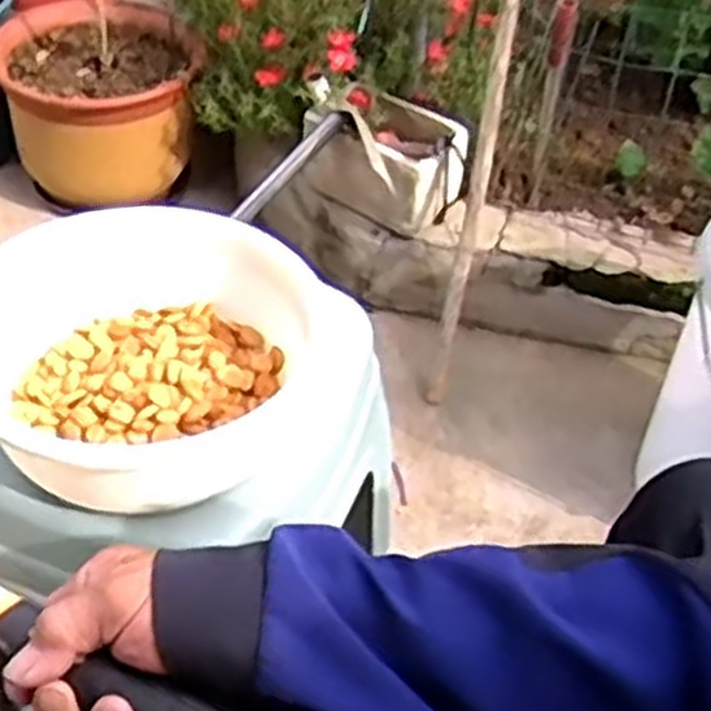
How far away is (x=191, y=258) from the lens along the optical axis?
0.64 metres

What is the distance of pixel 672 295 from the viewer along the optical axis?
4.460ft

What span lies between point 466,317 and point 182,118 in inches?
17.83

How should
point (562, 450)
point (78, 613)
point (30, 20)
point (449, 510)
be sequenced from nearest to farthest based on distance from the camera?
point (78, 613) → point (449, 510) → point (562, 450) → point (30, 20)

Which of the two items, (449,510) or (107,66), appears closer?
(449,510)

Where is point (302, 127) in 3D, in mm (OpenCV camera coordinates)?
(-70, -301, 1354)

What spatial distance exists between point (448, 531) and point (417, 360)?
0.24m

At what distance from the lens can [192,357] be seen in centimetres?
61.2

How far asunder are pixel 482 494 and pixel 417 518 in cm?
8.4

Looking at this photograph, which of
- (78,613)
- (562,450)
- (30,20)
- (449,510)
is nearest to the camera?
(78,613)

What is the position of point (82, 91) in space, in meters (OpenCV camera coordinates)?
(-0.364, -0.352, 1.345)

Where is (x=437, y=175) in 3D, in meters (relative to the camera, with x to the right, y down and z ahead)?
(0.101, -0.222, 1.271)

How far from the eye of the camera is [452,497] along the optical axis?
111.7 cm

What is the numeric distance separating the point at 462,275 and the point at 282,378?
2.352ft

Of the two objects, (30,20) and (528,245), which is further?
(30,20)

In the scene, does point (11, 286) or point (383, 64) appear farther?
point (383, 64)

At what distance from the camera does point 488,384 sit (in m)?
1.26

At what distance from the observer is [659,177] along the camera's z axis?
1.56 metres

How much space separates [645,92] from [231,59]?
835 millimetres

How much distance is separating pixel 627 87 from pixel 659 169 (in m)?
0.29

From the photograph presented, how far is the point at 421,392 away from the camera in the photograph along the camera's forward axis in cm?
122.7

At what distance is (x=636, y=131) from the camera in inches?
66.71

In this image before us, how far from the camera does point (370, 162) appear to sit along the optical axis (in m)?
1.26
